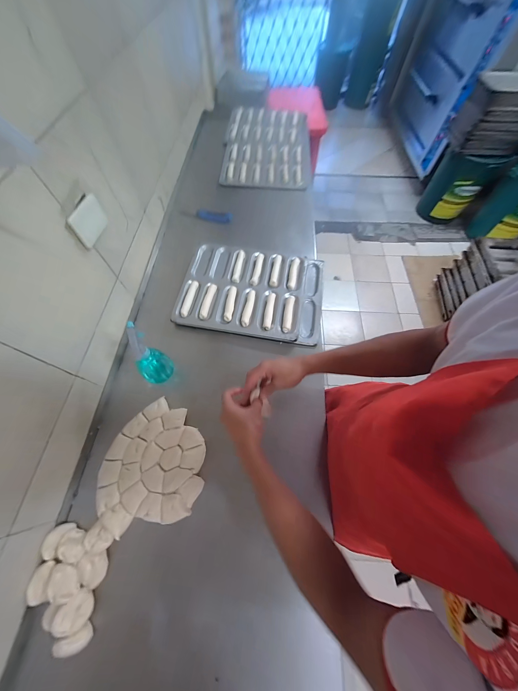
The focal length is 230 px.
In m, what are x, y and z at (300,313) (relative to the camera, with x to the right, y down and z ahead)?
(0.137, -0.104, 0.744)

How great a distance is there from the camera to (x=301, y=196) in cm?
105.7

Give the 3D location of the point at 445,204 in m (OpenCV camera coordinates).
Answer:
(1.602, -1.206, 1.955)

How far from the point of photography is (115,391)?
0.644 meters

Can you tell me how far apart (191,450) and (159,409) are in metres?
0.141

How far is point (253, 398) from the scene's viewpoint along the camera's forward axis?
47.7cm

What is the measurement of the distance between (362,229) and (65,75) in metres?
2.203

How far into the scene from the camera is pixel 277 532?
0.332 metres

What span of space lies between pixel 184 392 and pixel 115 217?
0.517 metres

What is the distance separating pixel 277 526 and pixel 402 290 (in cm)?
199.0

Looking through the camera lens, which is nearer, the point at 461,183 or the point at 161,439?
the point at 161,439

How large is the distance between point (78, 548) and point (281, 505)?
470 mm

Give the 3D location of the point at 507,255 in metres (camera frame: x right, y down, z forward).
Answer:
(1.462, -0.530, 1.339)

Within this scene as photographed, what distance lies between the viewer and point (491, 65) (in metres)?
1.480

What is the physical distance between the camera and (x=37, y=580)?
1.453ft

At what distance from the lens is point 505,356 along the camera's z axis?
0.202m

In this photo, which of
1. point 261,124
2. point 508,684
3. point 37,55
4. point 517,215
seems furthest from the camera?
point 517,215

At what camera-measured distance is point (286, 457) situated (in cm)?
55.0

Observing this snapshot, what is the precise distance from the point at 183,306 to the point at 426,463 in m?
0.699

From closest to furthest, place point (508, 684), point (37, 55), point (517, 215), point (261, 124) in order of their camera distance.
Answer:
point (508, 684) → point (37, 55) → point (261, 124) → point (517, 215)

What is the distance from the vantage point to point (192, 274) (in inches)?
30.96

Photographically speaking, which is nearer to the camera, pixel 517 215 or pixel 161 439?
pixel 161 439

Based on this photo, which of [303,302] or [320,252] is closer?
[303,302]
